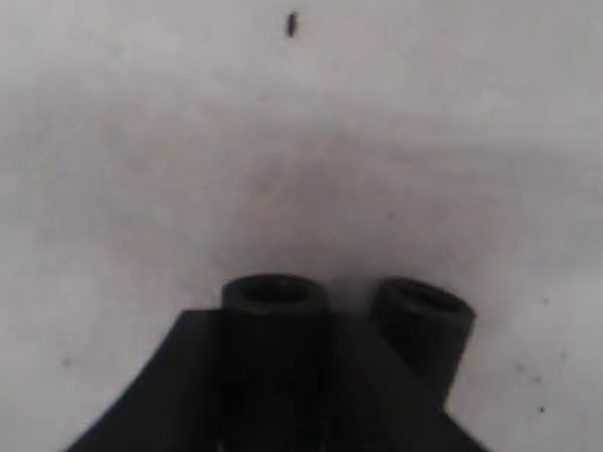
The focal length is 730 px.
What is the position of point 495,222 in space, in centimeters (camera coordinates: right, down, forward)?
(4.0, -0.1, 15.2)

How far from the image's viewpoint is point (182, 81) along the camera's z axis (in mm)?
127

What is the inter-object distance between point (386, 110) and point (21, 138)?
6.7cm

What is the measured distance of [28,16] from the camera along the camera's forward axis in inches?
4.60

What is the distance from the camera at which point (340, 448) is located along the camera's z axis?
0.104 meters

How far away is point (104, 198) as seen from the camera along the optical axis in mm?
129

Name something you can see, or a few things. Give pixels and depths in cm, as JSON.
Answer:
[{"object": "black sleeve", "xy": [272, 399], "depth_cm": 10.7}]

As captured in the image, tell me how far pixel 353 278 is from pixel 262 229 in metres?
0.022

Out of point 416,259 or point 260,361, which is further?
point 416,259

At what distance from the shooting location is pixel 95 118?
0.125 metres

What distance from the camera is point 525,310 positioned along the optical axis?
159 mm

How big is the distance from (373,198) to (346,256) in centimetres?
1.3

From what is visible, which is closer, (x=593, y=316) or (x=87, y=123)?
(x=87, y=123)

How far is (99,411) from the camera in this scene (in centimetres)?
14.0

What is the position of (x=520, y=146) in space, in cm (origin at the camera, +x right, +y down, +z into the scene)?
(4.4, -1.6, 14.9)

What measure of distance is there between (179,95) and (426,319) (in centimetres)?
5.8

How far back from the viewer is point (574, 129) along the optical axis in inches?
5.93
